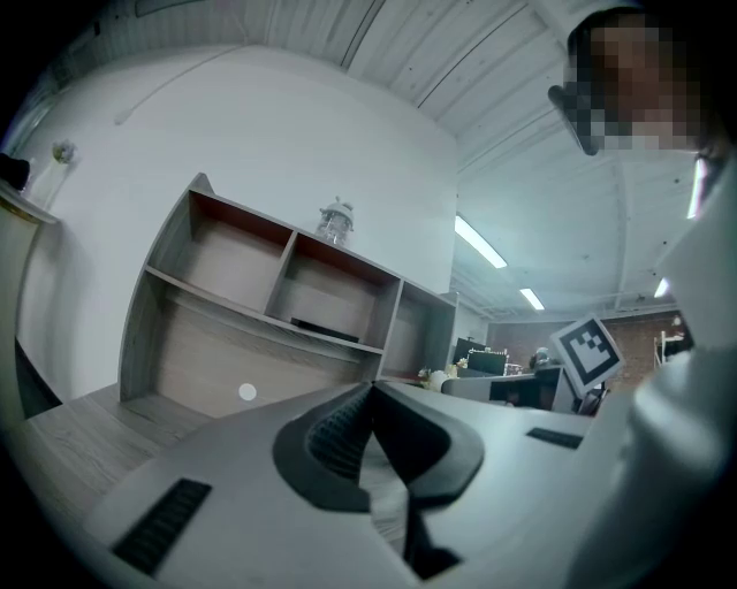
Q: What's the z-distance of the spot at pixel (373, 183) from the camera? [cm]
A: I'd estimate 63.5 centimeters.
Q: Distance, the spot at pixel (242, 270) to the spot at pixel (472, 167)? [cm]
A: About 199.5 centimeters.
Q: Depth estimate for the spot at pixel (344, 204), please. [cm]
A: Looks like 45.2 centimeters.
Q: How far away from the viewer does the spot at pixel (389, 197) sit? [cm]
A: Its depth is about 66.2 centimeters.
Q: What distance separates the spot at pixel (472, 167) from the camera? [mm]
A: The spot at pixel (472, 167) sits about 1311 millimeters away.
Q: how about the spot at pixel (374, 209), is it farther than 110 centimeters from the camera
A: No
